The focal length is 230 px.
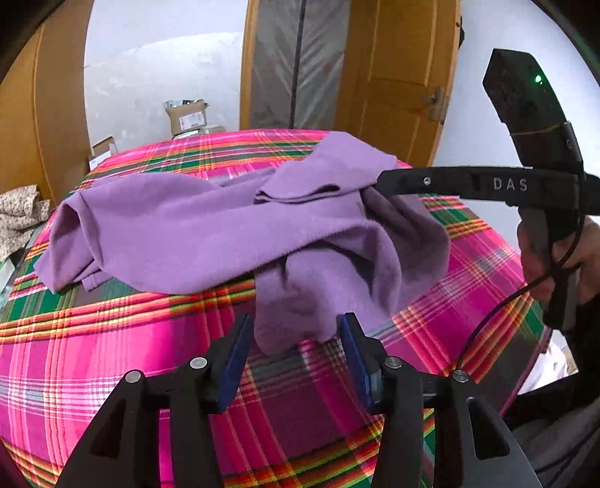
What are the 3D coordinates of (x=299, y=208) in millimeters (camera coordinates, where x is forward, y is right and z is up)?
(215, 1, 47)

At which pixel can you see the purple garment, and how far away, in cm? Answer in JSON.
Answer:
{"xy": [210, 240], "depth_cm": 19.8}

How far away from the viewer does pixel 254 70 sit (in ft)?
3.868

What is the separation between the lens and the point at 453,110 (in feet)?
2.777

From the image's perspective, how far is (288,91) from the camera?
1.393m

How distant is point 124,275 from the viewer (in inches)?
6.20

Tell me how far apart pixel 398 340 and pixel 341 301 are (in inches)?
2.11

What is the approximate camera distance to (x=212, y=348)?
86mm

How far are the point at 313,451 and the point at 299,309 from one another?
0.093 metres

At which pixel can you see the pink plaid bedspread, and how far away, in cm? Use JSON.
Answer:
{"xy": [112, 349], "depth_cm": 11.8}

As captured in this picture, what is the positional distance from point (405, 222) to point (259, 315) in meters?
0.181

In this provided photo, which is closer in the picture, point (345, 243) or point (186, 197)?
point (345, 243)

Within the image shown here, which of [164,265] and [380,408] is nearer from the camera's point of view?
[380,408]

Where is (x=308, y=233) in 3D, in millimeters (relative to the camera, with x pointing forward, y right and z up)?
(172, 8, 18)

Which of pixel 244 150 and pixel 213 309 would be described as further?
pixel 244 150

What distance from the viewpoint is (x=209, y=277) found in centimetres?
16.7

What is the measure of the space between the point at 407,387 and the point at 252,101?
1755mm

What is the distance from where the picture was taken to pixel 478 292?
0.630 ft

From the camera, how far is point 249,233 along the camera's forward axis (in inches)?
7.63
